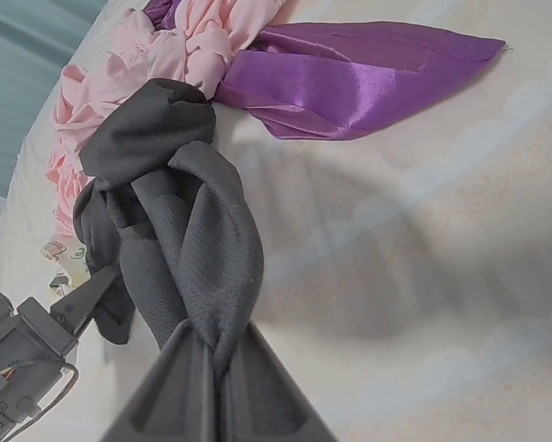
closer: the surface at (150, 173) or the surface at (442, 121)	The surface at (442, 121).
the surface at (290, 185) depth from viewpoint	18.3 centimeters.
estimated depth of the surface at (407, 89)	13.5 centimeters.
the surface at (325, 125) depth value	16.5 centimeters.
